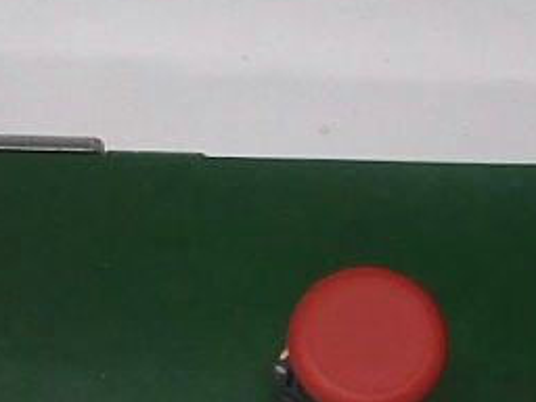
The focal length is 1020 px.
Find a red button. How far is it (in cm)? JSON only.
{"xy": [367, 344], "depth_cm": 26.3}
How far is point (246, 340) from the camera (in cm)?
31.9
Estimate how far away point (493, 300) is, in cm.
32.9
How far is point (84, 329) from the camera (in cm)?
31.7
